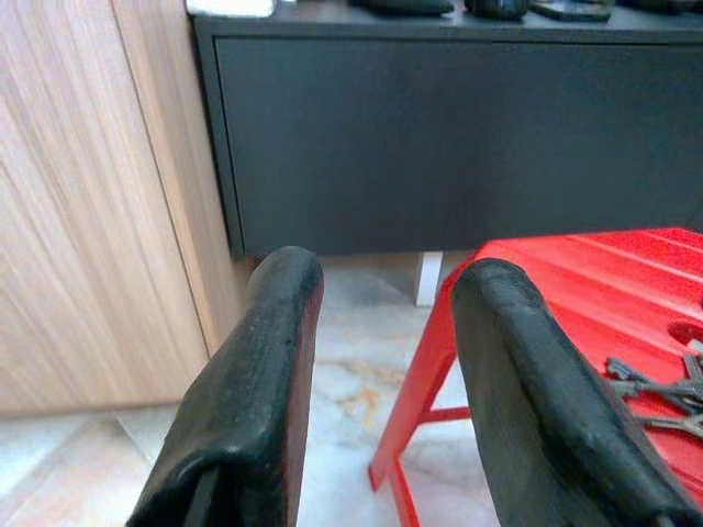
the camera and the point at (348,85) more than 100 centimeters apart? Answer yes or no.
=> No.
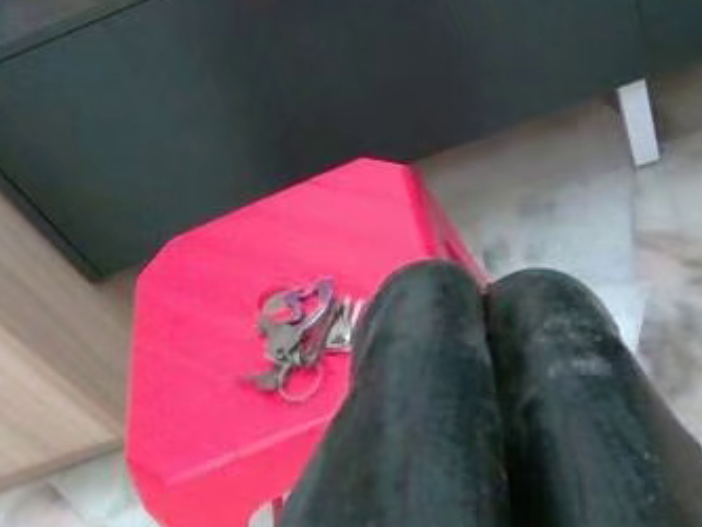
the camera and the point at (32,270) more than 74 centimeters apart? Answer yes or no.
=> Yes.
